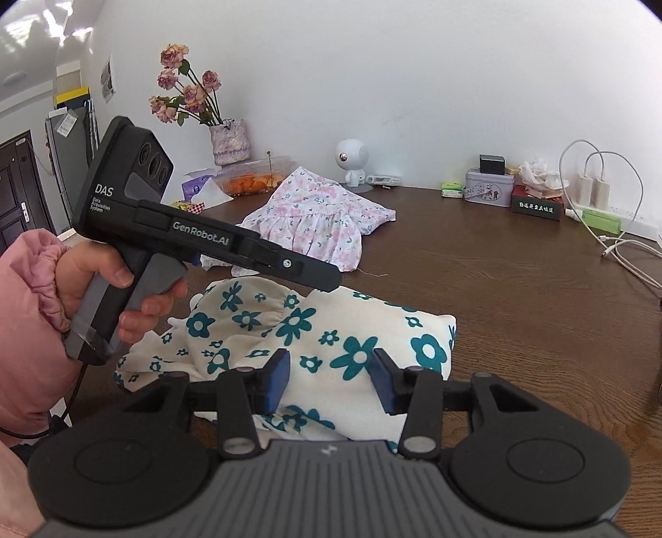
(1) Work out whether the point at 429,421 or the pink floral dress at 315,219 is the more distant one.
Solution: The pink floral dress at 315,219
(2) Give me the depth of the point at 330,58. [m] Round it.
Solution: 0.67m
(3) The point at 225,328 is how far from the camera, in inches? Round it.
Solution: 11in
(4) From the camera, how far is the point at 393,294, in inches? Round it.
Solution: 13in
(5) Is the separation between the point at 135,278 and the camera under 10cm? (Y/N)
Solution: N
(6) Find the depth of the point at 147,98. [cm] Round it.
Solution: 137cm
